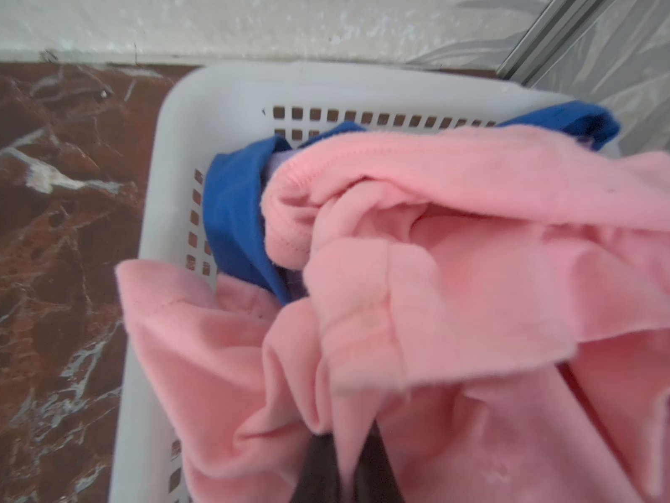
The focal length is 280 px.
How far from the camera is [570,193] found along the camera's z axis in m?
0.09

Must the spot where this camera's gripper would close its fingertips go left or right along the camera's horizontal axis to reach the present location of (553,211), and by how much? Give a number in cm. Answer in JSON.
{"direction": "right", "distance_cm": 7.2}

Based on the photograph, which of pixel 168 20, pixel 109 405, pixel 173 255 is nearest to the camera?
pixel 173 255

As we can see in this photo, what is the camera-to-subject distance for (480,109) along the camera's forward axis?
0.18 meters

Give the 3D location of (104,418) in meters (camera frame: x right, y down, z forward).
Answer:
(-0.154, 0.104, 0.192)

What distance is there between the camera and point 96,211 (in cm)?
22.4

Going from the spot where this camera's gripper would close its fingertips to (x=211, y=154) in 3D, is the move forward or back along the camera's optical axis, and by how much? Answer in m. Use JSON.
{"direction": "forward", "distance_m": 0.058}

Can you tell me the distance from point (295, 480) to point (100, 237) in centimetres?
22.6

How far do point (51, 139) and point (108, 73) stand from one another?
0.07 m

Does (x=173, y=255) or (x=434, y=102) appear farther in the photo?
(x=434, y=102)

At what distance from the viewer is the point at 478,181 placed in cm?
9.5

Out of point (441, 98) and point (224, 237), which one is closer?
point (224, 237)

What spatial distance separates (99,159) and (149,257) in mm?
175

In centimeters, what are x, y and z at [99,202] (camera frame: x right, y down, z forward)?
(-18.3, -3.6, 22.6)

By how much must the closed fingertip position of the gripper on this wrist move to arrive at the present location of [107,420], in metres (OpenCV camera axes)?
(-0.153, 0.054, 0.098)

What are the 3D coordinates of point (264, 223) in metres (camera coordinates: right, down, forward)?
(-0.029, -0.011, 0.120)

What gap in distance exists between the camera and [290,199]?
10.8 centimetres

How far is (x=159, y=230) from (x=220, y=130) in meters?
0.06

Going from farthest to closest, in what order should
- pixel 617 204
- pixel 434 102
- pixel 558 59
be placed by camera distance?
pixel 558 59 → pixel 434 102 → pixel 617 204

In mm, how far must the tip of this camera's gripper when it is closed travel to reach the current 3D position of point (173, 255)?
91

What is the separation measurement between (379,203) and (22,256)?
26.4 cm

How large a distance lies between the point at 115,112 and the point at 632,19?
1.486 feet

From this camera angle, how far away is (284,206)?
0.11 meters

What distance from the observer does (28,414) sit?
7.37 inches

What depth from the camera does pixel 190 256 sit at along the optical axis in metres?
0.14

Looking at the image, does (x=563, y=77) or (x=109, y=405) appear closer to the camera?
(x=109, y=405)

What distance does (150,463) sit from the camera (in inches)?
4.04
